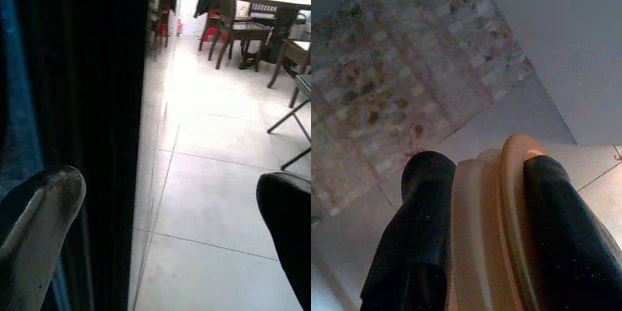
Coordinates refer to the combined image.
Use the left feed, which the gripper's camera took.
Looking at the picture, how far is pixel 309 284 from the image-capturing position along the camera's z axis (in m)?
0.08

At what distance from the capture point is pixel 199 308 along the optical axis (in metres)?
0.85

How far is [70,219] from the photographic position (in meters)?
0.10

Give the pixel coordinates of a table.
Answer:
(281,1)

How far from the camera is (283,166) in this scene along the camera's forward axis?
4.823 ft

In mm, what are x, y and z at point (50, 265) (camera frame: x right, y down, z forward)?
(-31, 32, 79)

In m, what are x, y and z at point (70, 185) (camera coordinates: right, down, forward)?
(-0.028, 0.010, 0.091)

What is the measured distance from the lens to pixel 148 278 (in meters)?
0.90

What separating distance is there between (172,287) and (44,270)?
91.3 cm

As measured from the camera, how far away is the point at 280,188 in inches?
3.55

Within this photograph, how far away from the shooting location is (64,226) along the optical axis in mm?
88

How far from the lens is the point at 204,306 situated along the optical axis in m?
0.86
